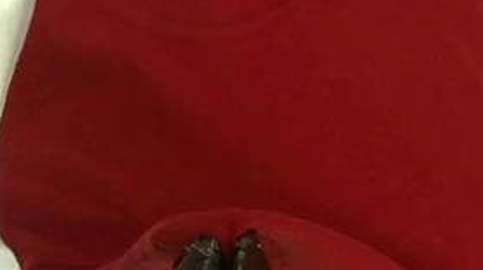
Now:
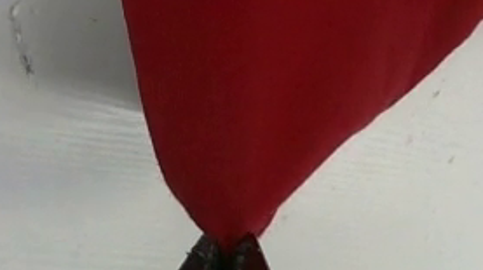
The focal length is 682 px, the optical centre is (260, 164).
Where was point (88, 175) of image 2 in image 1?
out of view
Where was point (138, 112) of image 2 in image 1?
out of view
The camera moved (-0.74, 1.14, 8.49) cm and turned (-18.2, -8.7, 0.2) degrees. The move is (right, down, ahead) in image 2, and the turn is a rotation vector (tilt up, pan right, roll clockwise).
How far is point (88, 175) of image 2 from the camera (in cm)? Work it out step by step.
In image 1: out of view, so can't triangulate
Estimated depth ≈ 24.1 cm
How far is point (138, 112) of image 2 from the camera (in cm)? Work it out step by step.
In image 1: out of view, so can't triangulate
Estimated depth ≈ 24.0 cm
